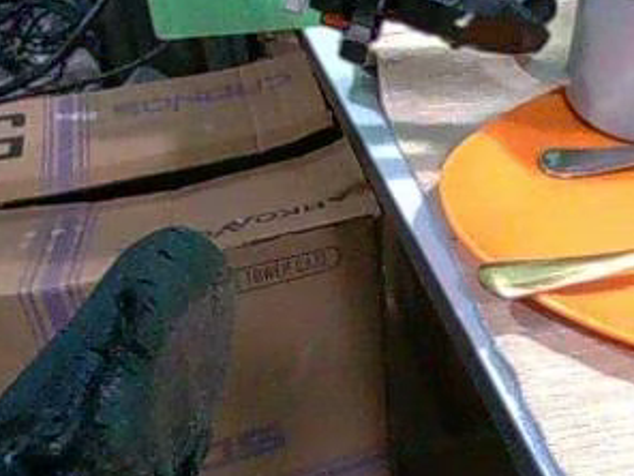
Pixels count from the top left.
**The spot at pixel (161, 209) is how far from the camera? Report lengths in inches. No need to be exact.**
28 in

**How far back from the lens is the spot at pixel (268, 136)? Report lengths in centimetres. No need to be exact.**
77 cm

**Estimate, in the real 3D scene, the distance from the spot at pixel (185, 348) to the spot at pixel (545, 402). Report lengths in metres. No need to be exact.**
0.20 m

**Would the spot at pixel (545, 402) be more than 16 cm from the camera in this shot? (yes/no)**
yes

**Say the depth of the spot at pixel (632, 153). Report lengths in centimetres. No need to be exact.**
36 cm

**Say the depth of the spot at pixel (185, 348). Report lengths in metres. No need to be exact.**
0.09 m

